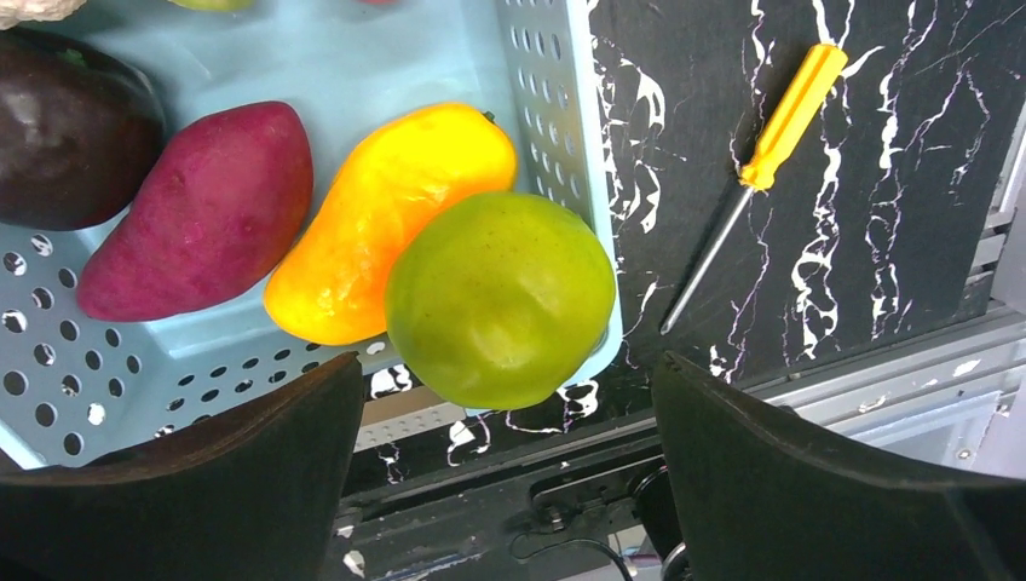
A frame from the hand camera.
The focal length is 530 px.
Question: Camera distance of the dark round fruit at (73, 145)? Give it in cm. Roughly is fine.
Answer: 16

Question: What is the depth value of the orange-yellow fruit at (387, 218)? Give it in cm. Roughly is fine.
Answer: 19

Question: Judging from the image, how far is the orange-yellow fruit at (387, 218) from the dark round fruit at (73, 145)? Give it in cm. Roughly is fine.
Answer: 10

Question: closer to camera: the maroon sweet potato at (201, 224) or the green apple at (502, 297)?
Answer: green apple

